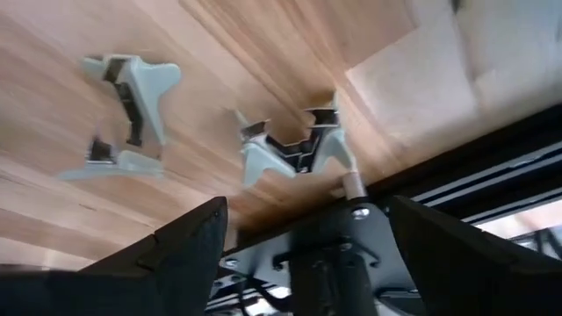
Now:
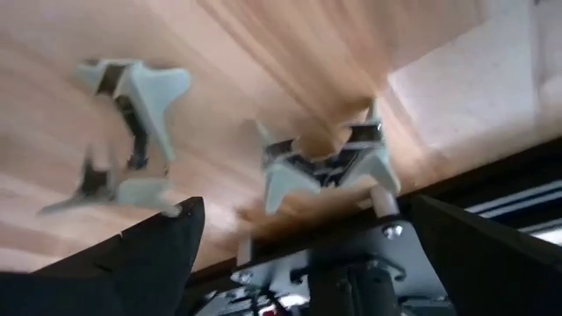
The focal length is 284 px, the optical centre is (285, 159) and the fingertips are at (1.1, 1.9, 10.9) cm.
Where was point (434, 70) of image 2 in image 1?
[383, 68]
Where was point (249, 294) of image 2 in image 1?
[235, 283]
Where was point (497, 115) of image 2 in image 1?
[444, 108]
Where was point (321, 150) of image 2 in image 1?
[294, 138]
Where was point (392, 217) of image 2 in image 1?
[360, 199]
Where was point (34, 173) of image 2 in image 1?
[35, 158]
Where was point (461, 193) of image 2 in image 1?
[421, 178]
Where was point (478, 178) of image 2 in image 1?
[435, 164]
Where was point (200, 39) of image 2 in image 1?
[188, 39]
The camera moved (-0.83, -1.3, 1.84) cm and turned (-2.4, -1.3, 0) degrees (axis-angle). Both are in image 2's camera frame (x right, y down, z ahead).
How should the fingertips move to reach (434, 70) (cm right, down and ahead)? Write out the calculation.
In image 1: (383, 68)
Lens distortion: small
With the camera's turn undone = (383, 68) rotated by (2.4, 1.3, 0) degrees = (392, 54)
Shift in x = 392 − 434 = -42 px
Pixels from centre = 392 − 285 = 107 px
Depth = (focal length × move right − pixels from centre × move ahead) / shift = (284 × (-0.83) − 107 × 1.84) / (-42) = (-235.72 − 196.88) / (-42) = -432.6 / (-42) = 10.3 cm
Right of the camera = (x − centre x) × depth / focal length = (434 − 285) × 10.3 / 284 = 5.4 cm
Down from the camera = (y − centre y) × depth / focal length = (70 − 159) × 10.3 / 284 = -3.2 cm
Offset = (right, down, depth) − fingertips = (5.4, -3.2, 10.3) − (1.1, 1.9, 10.9) = (4.3, -5.1, -0.6) cm
Is that point where the fingertips would close? no
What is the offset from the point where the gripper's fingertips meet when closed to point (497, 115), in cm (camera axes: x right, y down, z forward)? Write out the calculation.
In image 1: (444, 108)
Lens distortion: small
With the camera's turn undone = (444, 108) rotated by (2.4, 1.3, 0) degrees = (454, 95)
Shift in x = 454 − 497 = -43 px
Pixels from centre = 454 − 285 = 169 px
Depth = (focal length × move right − pixels from centre × move ahead) / shift = (284 × (-0.83) − 169 × 1.84) / (-43) = (-235.72 − 310.96) / (-43) = -546.68 / (-43) = 12.7 cm
Right of the camera = (x − centre x) × depth / focal length = (497 − 285) × 12.7 / 284 = 9.5 cm
Down from the camera = (y − centre y) × depth / focal length = (115 − 159) × 12.7 / 284 = -2.0 cm
Offset = (right, down, depth) − fingertips = (9.5, -2.0, 12.7) − (1.1, 1.9, 10.9) = (8.4, -3.9, 1.8) cm
Is that point where the fingertips would close? no
